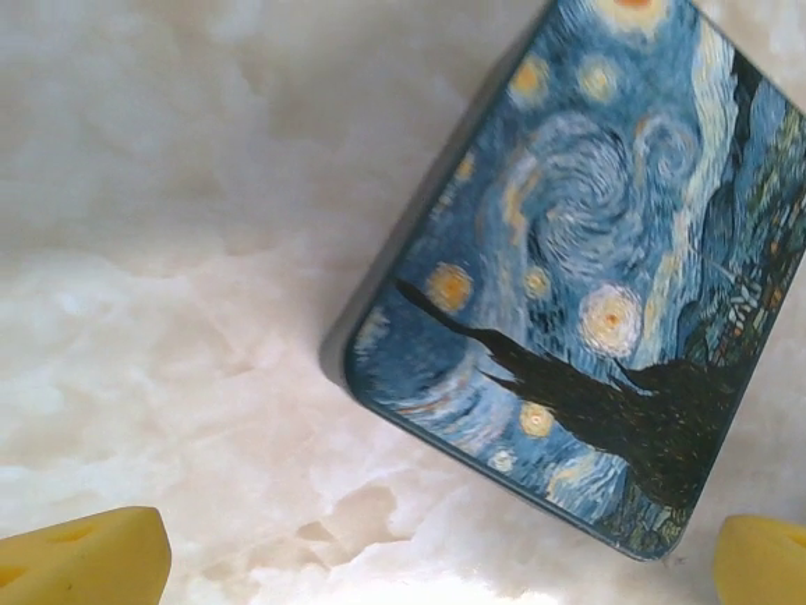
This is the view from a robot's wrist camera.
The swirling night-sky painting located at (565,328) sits 90 mm from the gripper's fingertips.
